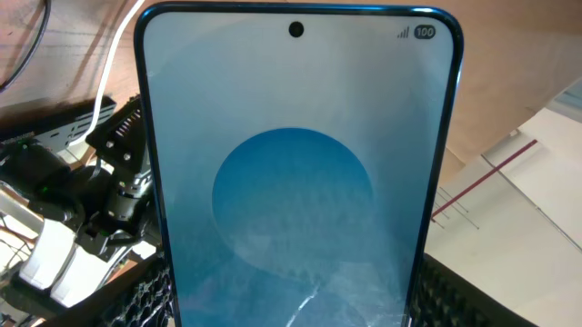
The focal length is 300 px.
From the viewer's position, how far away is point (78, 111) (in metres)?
0.506

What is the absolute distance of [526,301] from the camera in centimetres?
193.1

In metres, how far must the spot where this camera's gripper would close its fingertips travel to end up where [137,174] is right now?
0.256

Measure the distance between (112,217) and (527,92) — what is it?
911 mm

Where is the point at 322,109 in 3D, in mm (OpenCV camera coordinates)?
(7, -13, 72)

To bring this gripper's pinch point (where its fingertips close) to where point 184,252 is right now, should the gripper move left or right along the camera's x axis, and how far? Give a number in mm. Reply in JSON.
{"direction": "left", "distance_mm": 31}

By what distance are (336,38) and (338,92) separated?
0.012m

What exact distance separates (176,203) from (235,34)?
47 mm

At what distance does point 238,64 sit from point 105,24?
1.569ft

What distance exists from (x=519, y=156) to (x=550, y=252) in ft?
2.852

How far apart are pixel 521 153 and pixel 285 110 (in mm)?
3133

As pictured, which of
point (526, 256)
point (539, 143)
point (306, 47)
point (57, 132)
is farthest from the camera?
point (539, 143)

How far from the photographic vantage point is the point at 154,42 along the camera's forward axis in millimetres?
69

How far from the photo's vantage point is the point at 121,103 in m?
0.643

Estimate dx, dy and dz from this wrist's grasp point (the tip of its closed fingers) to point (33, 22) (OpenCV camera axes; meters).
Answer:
(-0.290, -0.193, 0.233)

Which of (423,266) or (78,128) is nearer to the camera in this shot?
(423,266)

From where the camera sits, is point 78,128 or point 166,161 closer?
point 166,161

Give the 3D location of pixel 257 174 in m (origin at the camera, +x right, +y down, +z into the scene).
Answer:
(-0.009, 0.003, 0.078)

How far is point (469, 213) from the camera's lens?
2639mm

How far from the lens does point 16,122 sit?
41.5cm

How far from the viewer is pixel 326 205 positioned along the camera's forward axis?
0.263ft

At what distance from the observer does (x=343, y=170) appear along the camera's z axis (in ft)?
0.252

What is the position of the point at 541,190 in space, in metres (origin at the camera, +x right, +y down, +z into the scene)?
(1.899, 0.200, 2.234)

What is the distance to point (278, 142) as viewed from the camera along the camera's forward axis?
0.075 metres

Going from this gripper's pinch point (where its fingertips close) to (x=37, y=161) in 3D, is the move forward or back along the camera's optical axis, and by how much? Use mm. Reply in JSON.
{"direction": "forward", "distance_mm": 300}

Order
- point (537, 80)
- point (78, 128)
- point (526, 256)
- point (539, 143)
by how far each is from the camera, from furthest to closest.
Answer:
1. point (539, 143)
2. point (526, 256)
3. point (537, 80)
4. point (78, 128)
